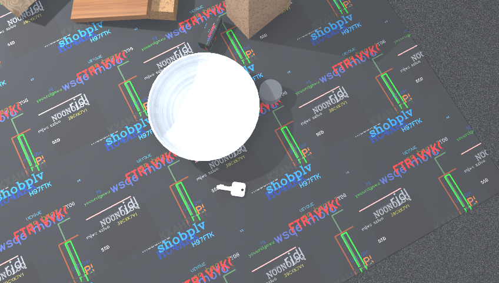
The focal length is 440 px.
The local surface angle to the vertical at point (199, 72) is 49°.
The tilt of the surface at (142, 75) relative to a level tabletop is 0°.
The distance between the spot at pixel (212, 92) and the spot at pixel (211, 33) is 96 millimetres.
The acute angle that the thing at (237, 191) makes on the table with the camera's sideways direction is 8°.
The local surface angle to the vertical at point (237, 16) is 0°.
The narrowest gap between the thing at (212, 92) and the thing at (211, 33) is 27 millimetres.
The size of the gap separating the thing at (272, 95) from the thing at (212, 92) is 16 millimetres.
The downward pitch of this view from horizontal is 79°.
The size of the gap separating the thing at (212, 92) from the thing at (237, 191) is 50 millimetres.
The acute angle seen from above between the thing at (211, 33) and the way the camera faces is 22°.
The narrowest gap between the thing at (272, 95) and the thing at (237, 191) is 137 millimetres.
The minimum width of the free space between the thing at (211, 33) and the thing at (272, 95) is 107 millimetres.
